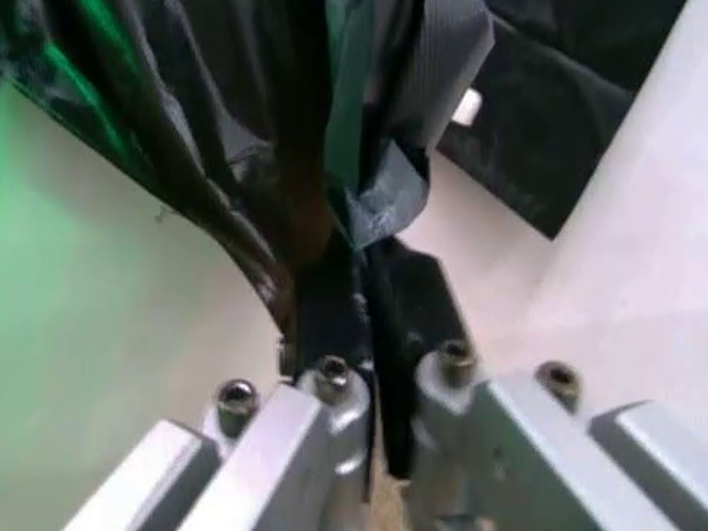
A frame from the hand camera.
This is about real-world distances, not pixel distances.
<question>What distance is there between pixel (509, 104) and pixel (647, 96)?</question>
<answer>~5.0 inches</answer>
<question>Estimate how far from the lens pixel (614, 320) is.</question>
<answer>~20.0 inches</answer>
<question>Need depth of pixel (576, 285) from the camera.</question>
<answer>~20.3 inches</answer>
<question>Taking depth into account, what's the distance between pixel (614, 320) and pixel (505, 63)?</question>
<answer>~8.9 inches</answer>
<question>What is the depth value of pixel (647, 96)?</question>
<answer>~18.5 inches</answer>
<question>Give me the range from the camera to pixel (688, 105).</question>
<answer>~18.1 inches</answer>
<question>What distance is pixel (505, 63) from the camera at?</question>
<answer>~18.5 inches</answer>
